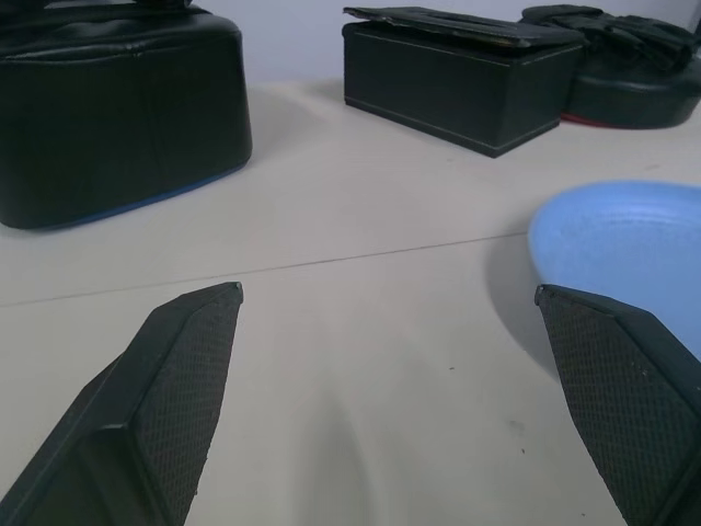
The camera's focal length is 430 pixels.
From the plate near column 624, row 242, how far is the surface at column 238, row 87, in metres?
About 0.281 m, straight-line.
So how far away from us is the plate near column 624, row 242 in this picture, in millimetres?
Looks like 257 mm.
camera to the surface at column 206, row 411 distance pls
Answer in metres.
Estimated at 0.077 m.
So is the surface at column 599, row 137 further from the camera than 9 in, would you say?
yes
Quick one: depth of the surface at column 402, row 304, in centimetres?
It's about 22.3 cm away.
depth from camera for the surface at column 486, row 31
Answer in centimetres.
Somewhere near 34.1 cm.
